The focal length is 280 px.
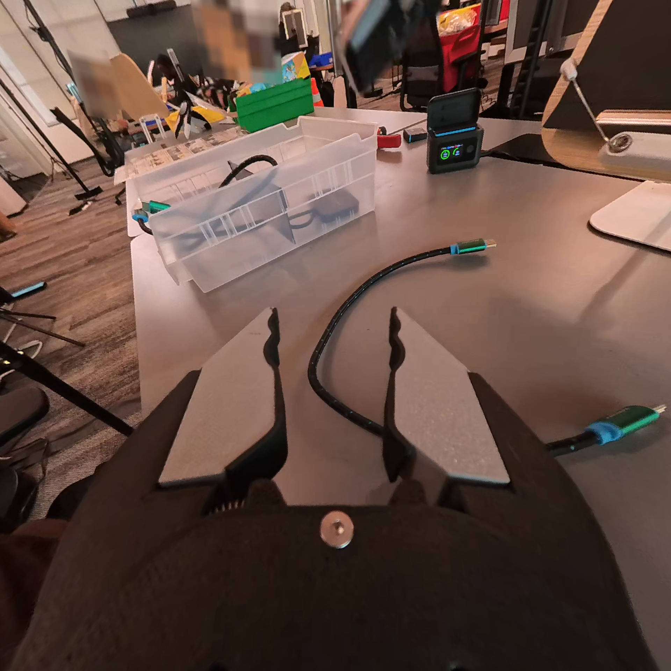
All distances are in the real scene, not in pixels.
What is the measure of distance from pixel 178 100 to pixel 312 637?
4632 mm

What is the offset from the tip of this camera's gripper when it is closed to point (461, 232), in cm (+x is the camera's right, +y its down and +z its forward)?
(14.9, -10.8, 17.9)

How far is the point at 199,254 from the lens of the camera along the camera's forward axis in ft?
1.016

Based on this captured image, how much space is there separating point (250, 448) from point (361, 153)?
1.237ft

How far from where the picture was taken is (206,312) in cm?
32.0

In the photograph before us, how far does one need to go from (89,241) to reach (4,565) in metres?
3.656

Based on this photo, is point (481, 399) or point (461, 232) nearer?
point (481, 399)

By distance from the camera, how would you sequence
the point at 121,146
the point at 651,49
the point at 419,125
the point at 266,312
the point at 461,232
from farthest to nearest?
the point at 121,146 → the point at 419,125 → the point at 461,232 → the point at 651,49 → the point at 266,312

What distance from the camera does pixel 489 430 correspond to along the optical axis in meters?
0.073

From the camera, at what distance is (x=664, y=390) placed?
172 millimetres

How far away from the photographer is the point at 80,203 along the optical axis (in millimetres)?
4009

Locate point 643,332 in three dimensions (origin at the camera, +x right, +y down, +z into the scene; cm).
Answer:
(21.9, -0.2, 20.1)

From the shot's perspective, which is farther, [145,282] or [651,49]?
[145,282]

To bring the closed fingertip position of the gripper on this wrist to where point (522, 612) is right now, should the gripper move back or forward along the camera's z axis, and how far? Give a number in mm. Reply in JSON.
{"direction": "back", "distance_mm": 112}

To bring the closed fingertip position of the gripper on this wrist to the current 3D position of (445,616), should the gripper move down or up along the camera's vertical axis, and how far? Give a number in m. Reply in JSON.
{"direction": "down", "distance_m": 0.054}

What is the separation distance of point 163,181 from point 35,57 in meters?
7.403

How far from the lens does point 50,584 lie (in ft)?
0.151

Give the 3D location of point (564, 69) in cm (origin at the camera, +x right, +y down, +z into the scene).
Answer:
(18.7, -21.8, 23.0)

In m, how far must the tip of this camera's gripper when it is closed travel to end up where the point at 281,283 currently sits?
0.194

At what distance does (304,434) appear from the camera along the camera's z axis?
0.198 m

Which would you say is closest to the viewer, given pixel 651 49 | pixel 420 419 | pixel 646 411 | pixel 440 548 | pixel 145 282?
pixel 440 548

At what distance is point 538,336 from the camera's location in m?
0.215

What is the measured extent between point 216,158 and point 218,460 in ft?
1.666

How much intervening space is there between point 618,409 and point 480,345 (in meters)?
0.084

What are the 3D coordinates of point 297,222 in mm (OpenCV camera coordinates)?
(-48, -143, 355)

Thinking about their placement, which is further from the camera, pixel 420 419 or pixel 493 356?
pixel 493 356

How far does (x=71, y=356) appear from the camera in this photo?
1607 mm
